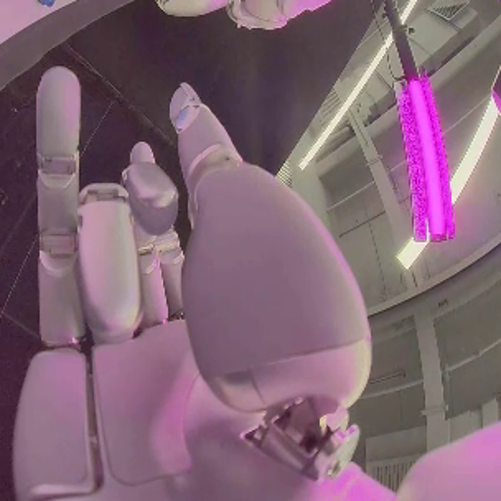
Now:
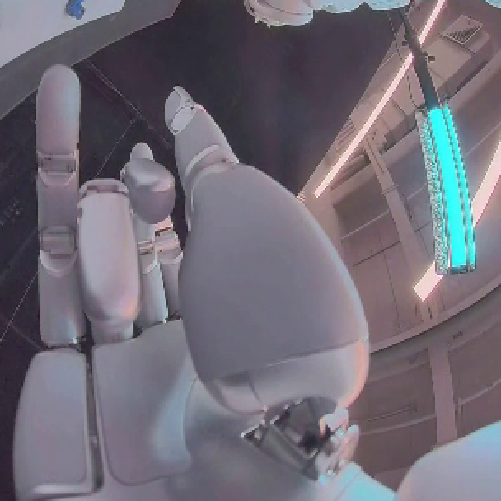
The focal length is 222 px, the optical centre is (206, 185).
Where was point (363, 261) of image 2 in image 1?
[349, 231]
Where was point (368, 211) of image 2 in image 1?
[353, 183]
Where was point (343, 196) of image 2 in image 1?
[329, 168]
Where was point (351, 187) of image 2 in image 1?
[337, 159]
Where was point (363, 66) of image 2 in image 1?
[345, 39]
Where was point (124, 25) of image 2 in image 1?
[98, 7]
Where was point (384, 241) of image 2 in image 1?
[370, 211]
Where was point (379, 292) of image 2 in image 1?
[366, 262]
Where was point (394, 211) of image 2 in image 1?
[379, 183]
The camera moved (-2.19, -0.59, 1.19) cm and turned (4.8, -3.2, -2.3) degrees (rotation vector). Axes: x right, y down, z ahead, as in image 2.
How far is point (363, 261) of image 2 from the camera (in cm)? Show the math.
In image 1: (349, 231)
Lens distortion: too large to triangulate
Estimated depth ≈ 234.9 cm
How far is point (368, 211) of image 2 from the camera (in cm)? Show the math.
In image 1: (353, 183)
Lens distortion: too large to triangulate
Estimated depth ≈ 239.1 cm
